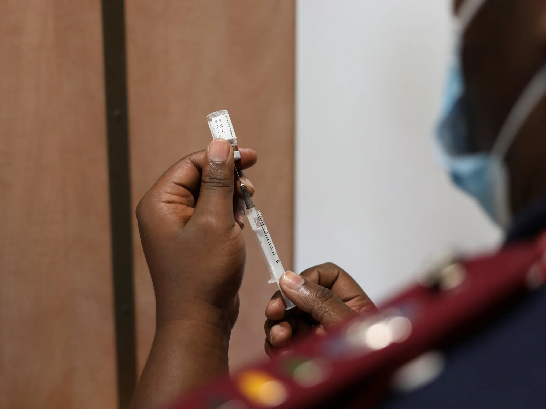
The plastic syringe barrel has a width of 9 mm.
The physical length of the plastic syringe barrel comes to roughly 75 mm.
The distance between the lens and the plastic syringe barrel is 484 mm.
